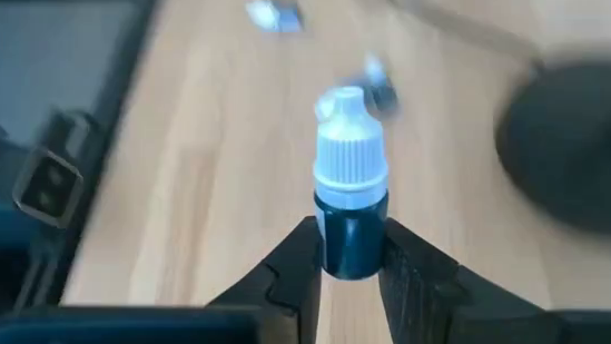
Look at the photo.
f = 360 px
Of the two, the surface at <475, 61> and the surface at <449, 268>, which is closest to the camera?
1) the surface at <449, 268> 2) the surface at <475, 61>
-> 1)
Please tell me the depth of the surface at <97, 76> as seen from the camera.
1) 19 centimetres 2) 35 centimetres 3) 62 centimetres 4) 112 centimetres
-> 2)
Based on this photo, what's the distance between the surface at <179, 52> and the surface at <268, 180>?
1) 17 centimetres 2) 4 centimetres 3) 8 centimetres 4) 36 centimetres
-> 1)
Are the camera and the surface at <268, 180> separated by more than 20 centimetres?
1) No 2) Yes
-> 2)
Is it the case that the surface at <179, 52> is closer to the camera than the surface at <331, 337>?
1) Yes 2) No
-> 2)
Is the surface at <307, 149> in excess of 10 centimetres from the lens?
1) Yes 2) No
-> 1)
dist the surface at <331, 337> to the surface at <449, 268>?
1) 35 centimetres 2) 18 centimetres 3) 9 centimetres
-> 2)
